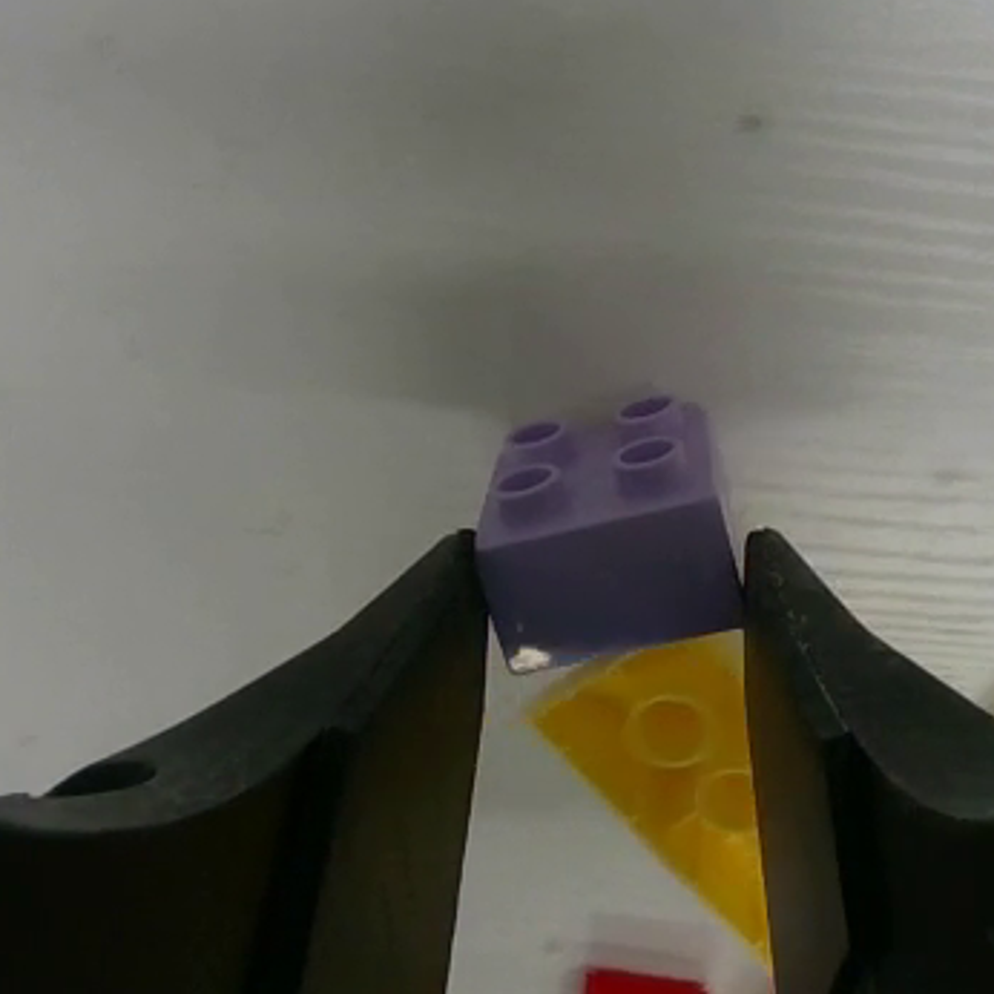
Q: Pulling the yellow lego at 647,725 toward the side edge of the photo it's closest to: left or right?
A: right
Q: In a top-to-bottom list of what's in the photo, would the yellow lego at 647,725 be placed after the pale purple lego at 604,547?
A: yes
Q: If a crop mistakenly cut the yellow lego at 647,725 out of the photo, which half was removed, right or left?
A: right
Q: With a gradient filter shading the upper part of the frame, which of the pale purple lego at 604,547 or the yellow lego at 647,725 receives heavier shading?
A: the pale purple lego
